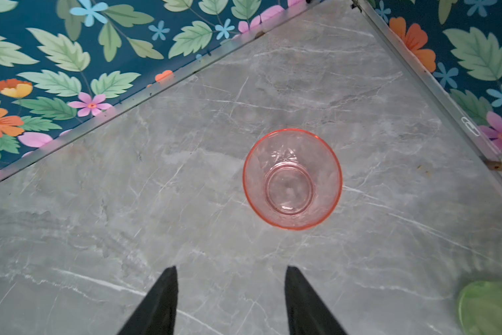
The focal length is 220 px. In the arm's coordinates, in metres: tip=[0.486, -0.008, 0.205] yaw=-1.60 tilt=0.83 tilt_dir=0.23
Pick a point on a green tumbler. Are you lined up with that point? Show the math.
Green tumbler: at (493, 305)
Going straight down, the gripper lands at: (268, 248)
Offset right in the image ≈ 0.179 m
Offset up in the image ≈ -0.037 m
Image right, in the arm's axes = (cos(yaw), sin(yaw)) = (cos(-1.60), sin(-1.60)) = (-0.029, -1.000)
Image up, in the arm's axes = (-sin(yaw), cos(yaw)) = (1.000, -0.029)
Move = offset right · image right + offset up · image up = 0.179 · (-0.029, -1.000) + (-0.037) · (1.000, -0.029) = (-0.042, -0.178) m
New position = tip + move = (0.486, -0.008) + (-0.042, -0.178) = (0.444, -0.186) m
Length of the move = √((-0.042)² + (-0.178)²) = 0.183 m
Lined up (within 0.02 m)? 0.183 ≥ 0.02, so no
